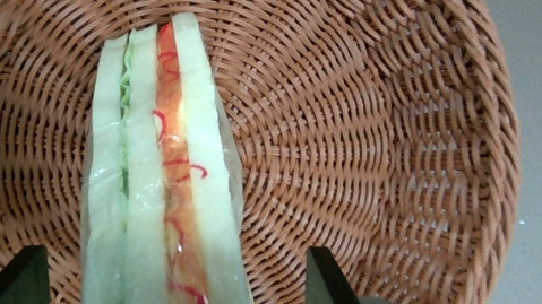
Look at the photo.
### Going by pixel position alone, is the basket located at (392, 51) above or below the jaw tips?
above

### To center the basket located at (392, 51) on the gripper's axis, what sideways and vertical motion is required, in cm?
right: 10.4, then up: 7.3

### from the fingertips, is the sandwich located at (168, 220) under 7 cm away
yep

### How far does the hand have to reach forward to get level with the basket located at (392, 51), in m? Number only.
0.074

